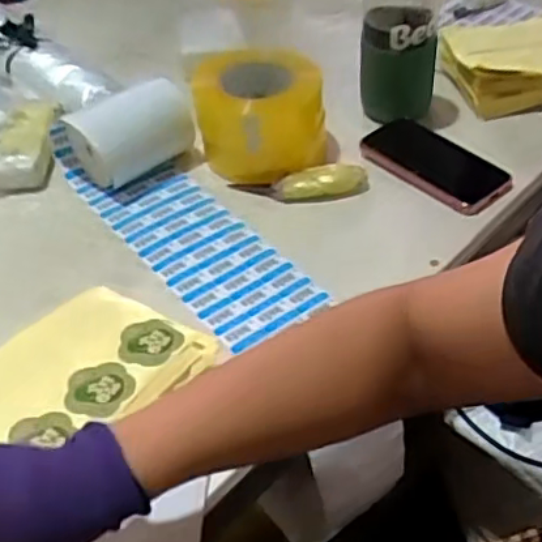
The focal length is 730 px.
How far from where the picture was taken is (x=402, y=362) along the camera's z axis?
44.8 cm

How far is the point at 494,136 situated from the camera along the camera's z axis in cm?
82.3

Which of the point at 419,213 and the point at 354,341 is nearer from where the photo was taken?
the point at 354,341

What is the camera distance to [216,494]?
53.3cm

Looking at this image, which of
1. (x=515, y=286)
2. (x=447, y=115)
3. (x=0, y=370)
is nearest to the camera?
(x=515, y=286)

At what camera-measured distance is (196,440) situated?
432 mm

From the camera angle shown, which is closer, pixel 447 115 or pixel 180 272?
pixel 180 272

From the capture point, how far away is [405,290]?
469mm

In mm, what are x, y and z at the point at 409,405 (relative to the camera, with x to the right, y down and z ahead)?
(90, 87, 463)

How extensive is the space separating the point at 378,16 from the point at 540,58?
227 millimetres

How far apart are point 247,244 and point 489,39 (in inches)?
16.32

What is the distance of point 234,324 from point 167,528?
0.195 meters

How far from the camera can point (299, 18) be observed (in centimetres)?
102.1

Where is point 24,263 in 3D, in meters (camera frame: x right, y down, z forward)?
(-0.234, -0.007, 0.707)

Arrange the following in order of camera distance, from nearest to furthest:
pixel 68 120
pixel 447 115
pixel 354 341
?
pixel 354 341, pixel 68 120, pixel 447 115

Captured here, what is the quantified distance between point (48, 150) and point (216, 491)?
443 millimetres

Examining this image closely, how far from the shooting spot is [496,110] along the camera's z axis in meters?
0.842

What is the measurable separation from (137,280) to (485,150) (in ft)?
1.327

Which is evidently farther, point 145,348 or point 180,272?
point 180,272

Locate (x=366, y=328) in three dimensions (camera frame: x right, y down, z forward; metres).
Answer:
(0.060, 0.036, 0.455)

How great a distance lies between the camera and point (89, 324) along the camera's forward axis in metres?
0.642

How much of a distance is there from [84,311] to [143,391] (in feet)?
0.371

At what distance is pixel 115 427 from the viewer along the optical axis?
0.429 metres
